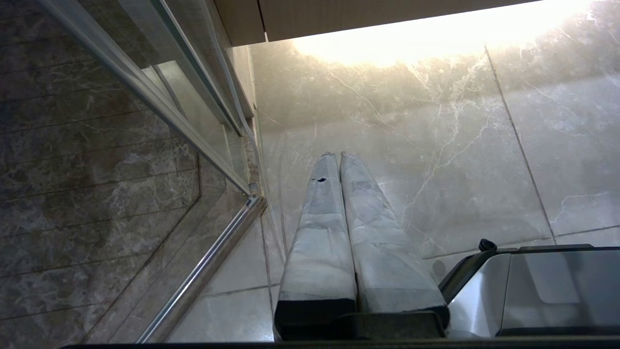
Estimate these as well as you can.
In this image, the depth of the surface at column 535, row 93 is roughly 0.609 m.
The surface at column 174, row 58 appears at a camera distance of 0.330 m.
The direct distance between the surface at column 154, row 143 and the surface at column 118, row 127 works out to 0.080 m.
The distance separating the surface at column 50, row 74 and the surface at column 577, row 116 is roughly 1.047 m.
